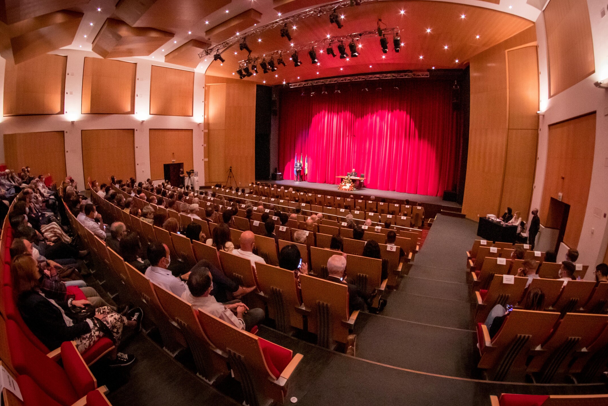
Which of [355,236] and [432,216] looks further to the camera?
[432,216]

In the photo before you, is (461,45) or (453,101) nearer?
(461,45)

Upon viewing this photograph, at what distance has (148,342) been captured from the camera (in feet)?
9.35

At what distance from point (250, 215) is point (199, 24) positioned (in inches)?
272

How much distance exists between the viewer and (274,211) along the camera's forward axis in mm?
6887

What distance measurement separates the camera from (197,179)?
53.4 feet

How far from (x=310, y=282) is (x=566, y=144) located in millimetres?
7070

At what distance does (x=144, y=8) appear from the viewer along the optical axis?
744 centimetres

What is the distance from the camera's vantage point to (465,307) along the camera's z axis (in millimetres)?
4138

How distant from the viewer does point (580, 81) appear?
560 cm

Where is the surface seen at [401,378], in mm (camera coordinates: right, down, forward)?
(835, 1489, 2526)

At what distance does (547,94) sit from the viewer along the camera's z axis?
24.2ft

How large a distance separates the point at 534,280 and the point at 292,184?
537 inches

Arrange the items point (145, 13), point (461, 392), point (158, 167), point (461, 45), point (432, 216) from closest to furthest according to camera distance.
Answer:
point (461, 392) → point (145, 13) → point (461, 45) → point (432, 216) → point (158, 167)

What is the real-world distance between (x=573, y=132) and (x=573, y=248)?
8.01ft

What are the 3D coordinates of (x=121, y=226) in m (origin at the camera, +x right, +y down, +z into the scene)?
(-2.50, 0.32, 4.16)

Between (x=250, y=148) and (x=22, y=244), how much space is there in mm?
14040

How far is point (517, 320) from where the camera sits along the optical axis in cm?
245

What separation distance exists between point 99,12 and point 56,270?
27.7ft

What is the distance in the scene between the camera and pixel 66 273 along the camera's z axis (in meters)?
3.92

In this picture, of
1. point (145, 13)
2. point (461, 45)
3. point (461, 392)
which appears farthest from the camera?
point (461, 45)

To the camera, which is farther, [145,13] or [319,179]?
[319,179]

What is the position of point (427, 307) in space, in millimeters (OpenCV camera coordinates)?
(1718, 1443, 4101)
